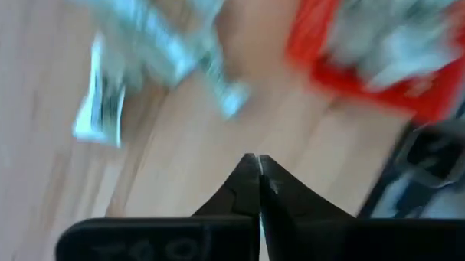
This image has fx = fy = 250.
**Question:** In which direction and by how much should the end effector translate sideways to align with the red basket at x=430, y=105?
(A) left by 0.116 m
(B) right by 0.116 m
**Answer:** B

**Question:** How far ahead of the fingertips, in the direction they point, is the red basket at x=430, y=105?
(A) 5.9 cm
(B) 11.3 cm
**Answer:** A

